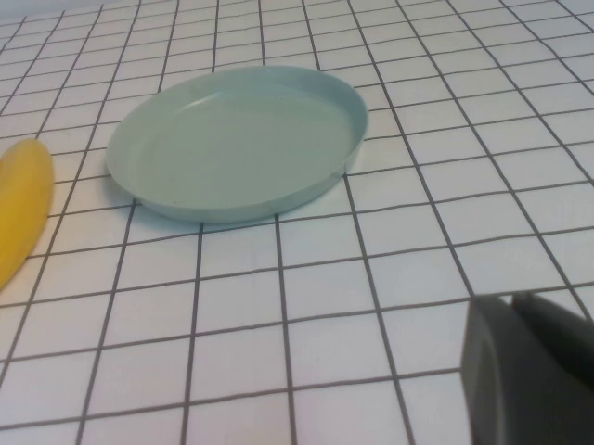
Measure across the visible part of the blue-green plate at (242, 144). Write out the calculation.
True span ~ 18.3 cm
Edges: (107, 166), (366, 123)
Span in pixels = sqrt((366 - 107)**2 + (166 - 123)**2) = 263 px
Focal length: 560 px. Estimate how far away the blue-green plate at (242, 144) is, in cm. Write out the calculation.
Distance from the camera = focal length * true span / span in pixels = 560 * 18.3 / 263 = 39.0 cm
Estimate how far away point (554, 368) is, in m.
0.081
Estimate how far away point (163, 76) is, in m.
0.533
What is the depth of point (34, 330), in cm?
31.2
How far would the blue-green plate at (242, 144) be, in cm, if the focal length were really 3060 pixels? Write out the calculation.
Distance from the camera = focal length * true span / span in pixels = 3060 * 18.3 / 263 = 212.9 cm
